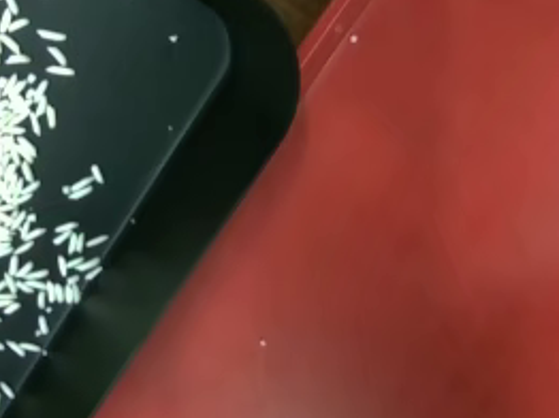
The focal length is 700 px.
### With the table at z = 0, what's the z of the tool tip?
Roughly 112 millimeters

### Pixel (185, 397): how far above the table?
Roughly 0 millimeters

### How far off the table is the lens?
Roughly 189 millimeters

